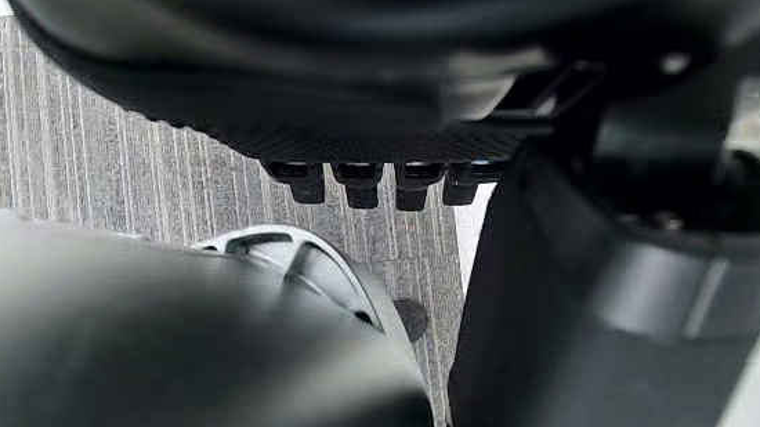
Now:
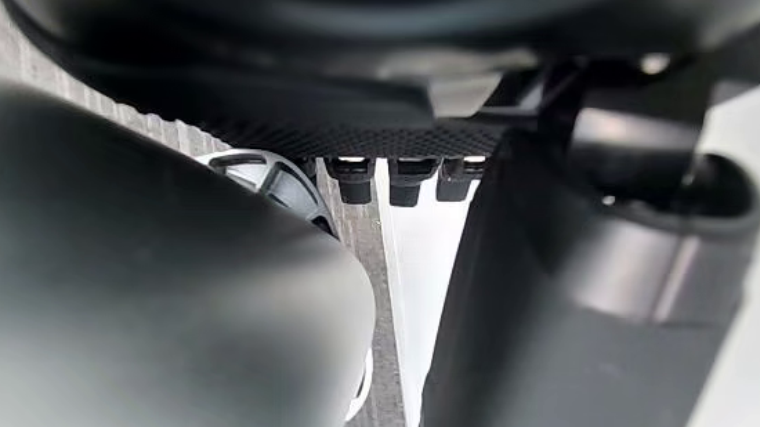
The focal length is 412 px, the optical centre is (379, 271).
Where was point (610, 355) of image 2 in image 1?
moved
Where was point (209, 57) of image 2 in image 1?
on the gripper
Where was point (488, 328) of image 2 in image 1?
on the gripper
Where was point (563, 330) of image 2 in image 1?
moved
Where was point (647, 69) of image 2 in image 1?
moved
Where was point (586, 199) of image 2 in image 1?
on the gripper
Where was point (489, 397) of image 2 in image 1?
on the gripper
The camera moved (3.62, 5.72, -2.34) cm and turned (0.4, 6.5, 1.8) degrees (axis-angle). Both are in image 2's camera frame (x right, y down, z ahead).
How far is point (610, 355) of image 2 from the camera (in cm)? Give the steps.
Match in image 1: it moved, so can't triangulate
Depth ≈ 4.9 cm
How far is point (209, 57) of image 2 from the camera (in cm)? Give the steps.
Match in image 1: it moves with the camera, so can't triangulate
Depth ≈ 5.3 cm
